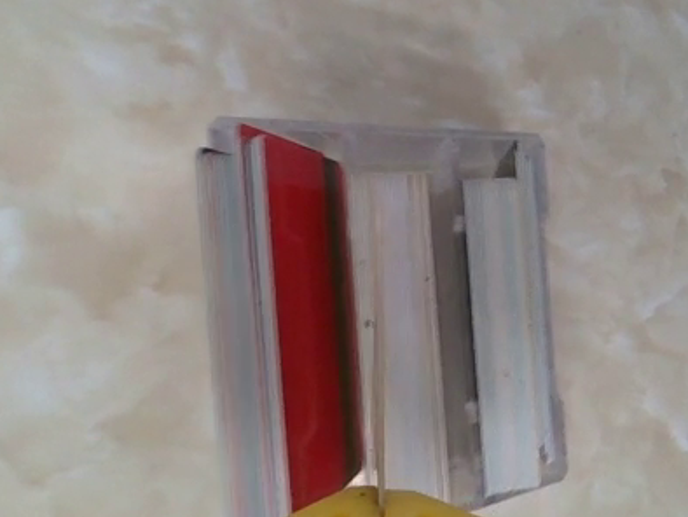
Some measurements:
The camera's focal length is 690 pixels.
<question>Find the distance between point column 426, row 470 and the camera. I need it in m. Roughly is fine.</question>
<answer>0.16 metres from the camera.</answer>
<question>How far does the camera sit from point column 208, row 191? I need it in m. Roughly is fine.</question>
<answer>That's 0.14 metres.</answer>
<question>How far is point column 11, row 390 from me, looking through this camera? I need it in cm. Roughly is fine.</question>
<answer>About 19 centimetres from the camera.</answer>
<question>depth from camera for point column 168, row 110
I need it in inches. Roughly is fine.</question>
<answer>Maybe 8 inches.</answer>
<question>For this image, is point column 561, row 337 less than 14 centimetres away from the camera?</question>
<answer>no</answer>
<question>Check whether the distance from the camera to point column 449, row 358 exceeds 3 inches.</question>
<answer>yes</answer>
